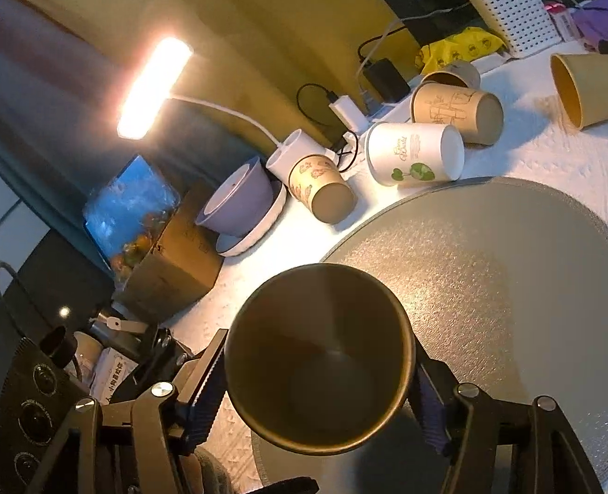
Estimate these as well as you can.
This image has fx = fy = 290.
Measured from the camera, point <479, 219> is 18.6 cm away.
The brown pink-flowered paper cup at <318, 362> lies at roughly 13.9 cm from the camera.
The photo places point <380, 114> at a depth of 40.2 cm.
The round grey mat at <528, 278> and the brown pink-flowered paper cup at <318, 362> are 13.0 cm apart.
